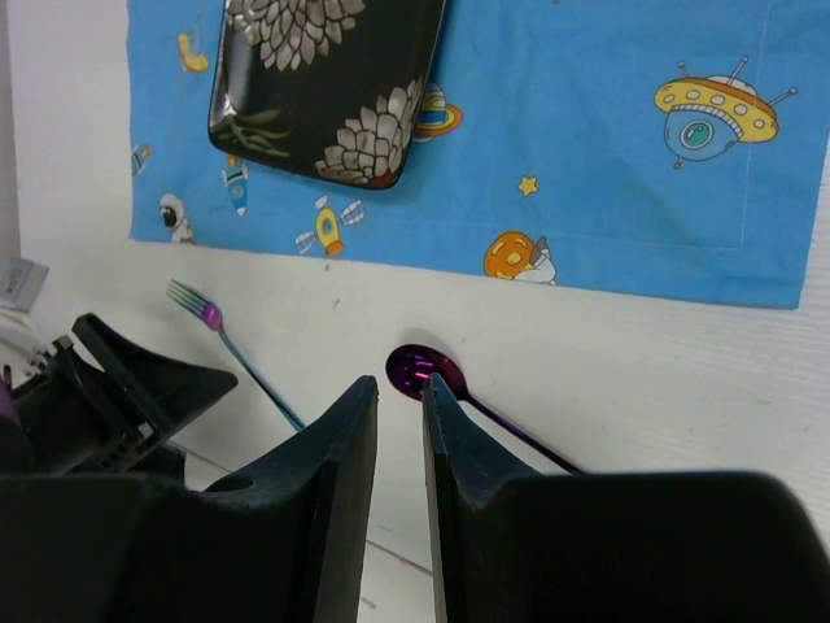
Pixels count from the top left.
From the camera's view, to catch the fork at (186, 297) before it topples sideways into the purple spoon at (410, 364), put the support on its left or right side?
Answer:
right
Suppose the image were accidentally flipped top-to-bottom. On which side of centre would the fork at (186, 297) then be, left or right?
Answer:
left
